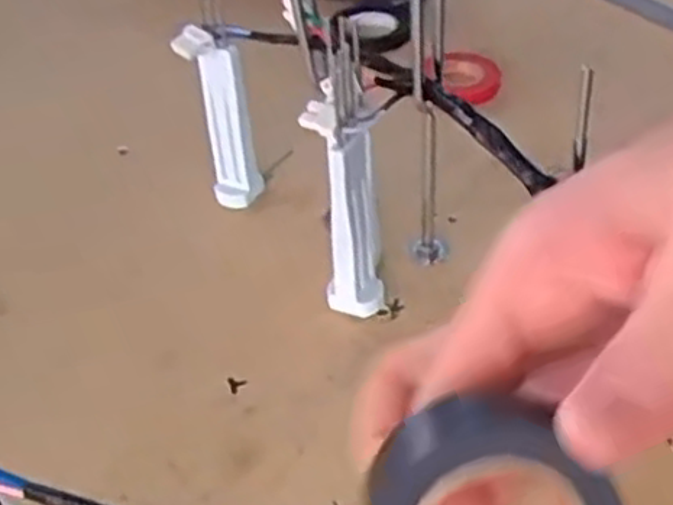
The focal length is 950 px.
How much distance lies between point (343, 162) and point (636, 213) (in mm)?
249

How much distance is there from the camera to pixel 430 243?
52.6 centimetres

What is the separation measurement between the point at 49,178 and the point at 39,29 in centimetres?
12.8

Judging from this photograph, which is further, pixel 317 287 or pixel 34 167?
pixel 34 167

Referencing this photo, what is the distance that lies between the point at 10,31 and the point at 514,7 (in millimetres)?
463

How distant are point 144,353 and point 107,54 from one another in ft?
1.423

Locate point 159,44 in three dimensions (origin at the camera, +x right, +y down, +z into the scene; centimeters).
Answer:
(-15.3, -18.2, 86.4)

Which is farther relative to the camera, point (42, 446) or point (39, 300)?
point (39, 300)

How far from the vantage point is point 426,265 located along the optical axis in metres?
0.524

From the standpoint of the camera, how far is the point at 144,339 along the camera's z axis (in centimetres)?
50.6

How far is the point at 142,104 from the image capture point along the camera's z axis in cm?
86.4

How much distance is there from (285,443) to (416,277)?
0.437ft

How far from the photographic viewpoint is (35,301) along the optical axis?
1.699 ft

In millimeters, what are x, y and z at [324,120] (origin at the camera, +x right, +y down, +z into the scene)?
(-5, -60, 439)

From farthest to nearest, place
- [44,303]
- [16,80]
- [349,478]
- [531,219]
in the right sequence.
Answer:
[16,80] > [44,303] > [349,478] > [531,219]

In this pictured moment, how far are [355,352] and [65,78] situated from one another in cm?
48.1

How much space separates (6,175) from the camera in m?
0.851

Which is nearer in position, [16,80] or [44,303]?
[44,303]

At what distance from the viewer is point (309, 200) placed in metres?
0.587

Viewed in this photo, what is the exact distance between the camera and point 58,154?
85.1 cm

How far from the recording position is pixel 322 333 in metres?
0.493

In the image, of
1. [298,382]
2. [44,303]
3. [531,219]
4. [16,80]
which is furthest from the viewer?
[16,80]

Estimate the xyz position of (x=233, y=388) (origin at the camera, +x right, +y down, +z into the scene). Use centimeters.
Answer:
(-4.9, 6.6, 46.2)
